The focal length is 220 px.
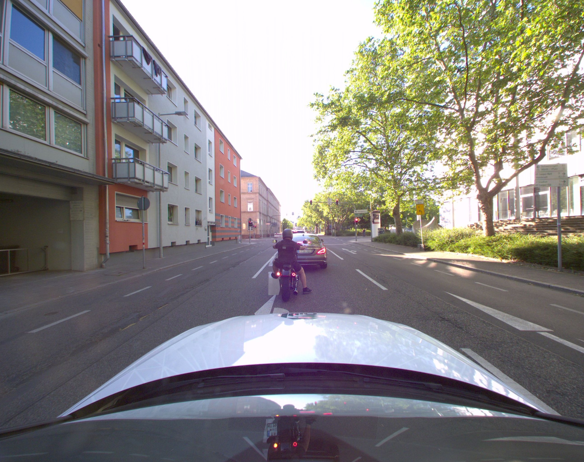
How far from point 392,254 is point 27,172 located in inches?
659

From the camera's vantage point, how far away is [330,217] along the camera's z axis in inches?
2227

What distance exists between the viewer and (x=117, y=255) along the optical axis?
10.5 m

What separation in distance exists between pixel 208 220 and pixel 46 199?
38.6 feet

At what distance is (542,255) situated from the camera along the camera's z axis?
26.0 feet

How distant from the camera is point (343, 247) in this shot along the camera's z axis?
2017 centimetres

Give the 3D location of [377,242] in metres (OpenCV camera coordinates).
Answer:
(9.15, 1.39, 24.44)

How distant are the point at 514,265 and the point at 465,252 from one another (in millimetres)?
3326

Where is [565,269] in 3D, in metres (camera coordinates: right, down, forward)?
(8.87, 1.31, 7.20)

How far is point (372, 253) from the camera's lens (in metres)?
14.6

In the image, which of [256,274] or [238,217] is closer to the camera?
[256,274]

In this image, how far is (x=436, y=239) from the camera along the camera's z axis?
14023mm

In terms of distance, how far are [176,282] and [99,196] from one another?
6.04 meters

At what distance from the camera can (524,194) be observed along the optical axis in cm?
2125

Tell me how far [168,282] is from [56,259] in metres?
6.13

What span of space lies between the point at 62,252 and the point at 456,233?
784 inches

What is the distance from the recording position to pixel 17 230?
358 inches

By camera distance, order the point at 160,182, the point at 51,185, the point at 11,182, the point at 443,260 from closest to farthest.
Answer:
the point at 11,182 < the point at 51,185 < the point at 443,260 < the point at 160,182

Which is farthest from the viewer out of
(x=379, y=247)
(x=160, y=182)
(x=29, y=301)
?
(x=379, y=247)

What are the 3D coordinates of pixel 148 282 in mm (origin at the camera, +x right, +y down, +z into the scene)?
(-4904, 1724, 7263)

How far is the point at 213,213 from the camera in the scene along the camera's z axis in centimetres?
2192

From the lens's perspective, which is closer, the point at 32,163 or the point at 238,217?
the point at 32,163

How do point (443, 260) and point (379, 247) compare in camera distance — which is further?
point (379, 247)
